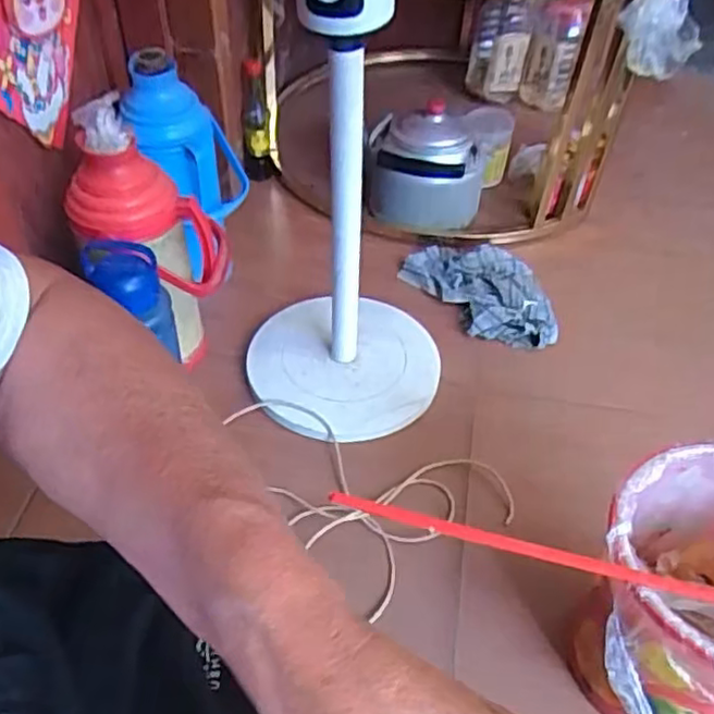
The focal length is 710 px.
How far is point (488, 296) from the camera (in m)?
1.20
